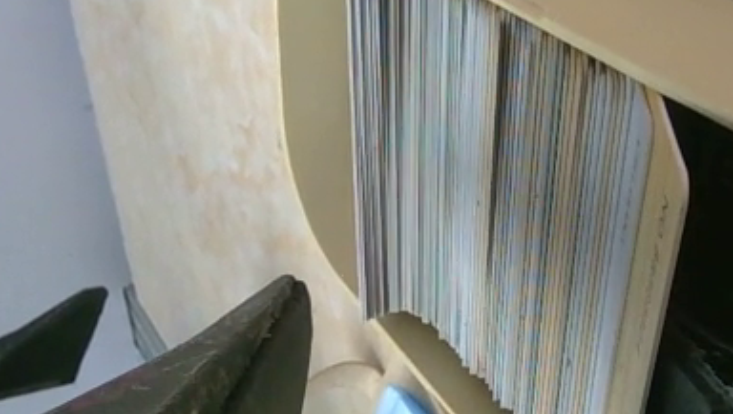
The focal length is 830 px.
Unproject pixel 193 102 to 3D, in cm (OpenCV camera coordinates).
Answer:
(-9.7, -6.1, 49.0)

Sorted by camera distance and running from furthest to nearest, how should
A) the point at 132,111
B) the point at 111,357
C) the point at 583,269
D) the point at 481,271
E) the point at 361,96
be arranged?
the point at 111,357 > the point at 132,111 > the point at 361,96 > the point at 481,271 > the point at 583,269

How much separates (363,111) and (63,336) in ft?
1.047

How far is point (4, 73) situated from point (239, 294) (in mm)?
454

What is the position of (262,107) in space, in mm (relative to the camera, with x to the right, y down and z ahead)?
(-46, -46, 386)

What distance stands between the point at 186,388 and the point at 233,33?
32.0cm

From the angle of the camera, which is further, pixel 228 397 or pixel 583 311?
pixel 583 311

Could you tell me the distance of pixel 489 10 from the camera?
0.461 ft

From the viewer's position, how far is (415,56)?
0.166 m

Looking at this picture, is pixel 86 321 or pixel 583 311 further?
pixel 86 321

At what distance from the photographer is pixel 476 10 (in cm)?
14.4

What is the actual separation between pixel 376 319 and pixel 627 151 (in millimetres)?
109

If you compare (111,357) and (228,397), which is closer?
(228,397)

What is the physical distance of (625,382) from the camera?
122 mm

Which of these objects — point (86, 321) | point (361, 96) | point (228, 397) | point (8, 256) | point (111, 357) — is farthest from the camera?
point (111, 357)

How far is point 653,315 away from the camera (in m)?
0.111

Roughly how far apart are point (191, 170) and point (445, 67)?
0.404 m

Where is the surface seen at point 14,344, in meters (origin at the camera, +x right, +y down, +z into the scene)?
(-0.174, 0.069, 0.443)

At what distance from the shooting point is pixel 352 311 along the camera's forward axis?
352 millimetres

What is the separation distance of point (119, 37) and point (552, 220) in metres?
0.555

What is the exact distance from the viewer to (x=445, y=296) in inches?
7.05

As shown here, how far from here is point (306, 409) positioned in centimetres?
45.6

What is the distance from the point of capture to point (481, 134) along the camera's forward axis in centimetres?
15.1
